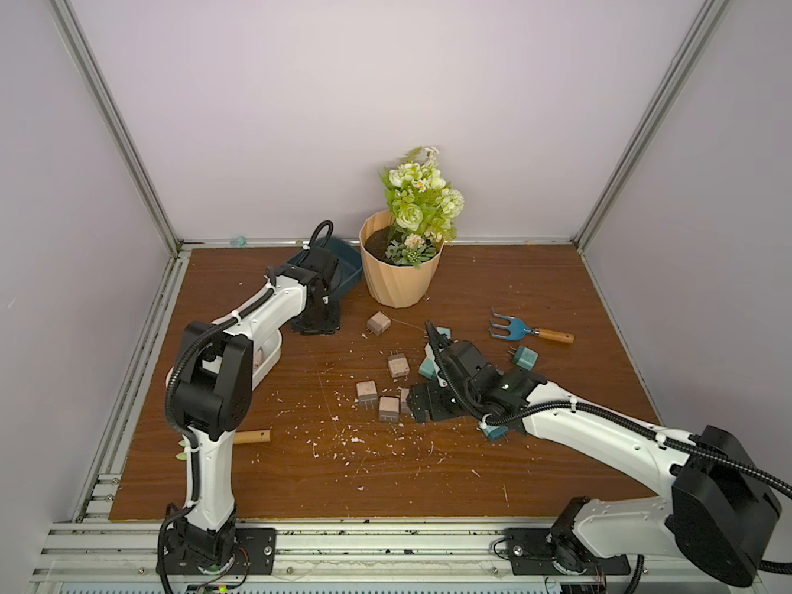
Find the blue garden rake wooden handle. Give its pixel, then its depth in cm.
(518, 329), 104.7 cm
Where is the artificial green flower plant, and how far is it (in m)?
(425, 208), 0.919 m
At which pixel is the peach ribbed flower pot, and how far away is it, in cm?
(395, 285), 99.1 cm
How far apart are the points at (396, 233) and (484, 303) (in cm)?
29.9
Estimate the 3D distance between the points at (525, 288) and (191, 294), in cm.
88.7
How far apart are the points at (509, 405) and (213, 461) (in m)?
0.41
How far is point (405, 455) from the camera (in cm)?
85.5
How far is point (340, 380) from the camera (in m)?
0.96
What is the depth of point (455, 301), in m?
1.11
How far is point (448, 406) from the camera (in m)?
0.73
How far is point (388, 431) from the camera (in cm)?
88.7
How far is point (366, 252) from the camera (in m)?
0.97
